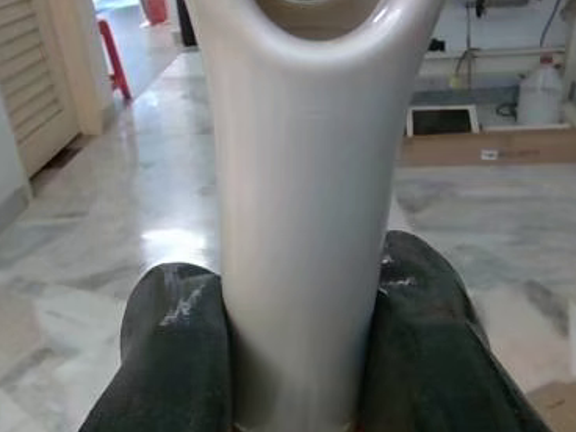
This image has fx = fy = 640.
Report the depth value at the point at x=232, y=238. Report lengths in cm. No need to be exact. 8 centimeters
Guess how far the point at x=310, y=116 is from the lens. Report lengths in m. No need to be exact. 0.07 meters
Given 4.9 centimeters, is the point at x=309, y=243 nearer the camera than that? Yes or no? No
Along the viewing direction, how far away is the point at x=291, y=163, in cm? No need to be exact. 7 centimeters
